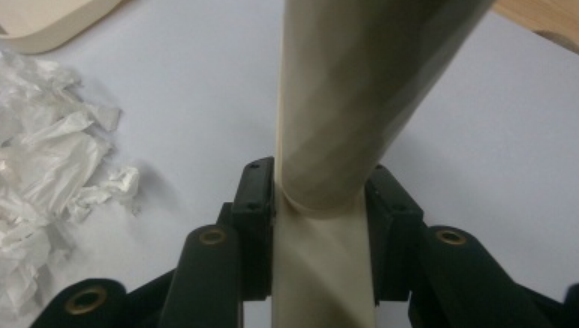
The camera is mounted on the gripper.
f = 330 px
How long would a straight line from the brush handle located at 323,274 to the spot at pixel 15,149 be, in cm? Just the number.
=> 18.3
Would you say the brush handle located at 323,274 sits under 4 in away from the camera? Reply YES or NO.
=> YES
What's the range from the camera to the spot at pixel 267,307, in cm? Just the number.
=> 16.3
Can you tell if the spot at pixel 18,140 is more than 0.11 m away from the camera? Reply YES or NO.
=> YES
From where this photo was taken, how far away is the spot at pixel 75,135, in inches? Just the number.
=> 7.2
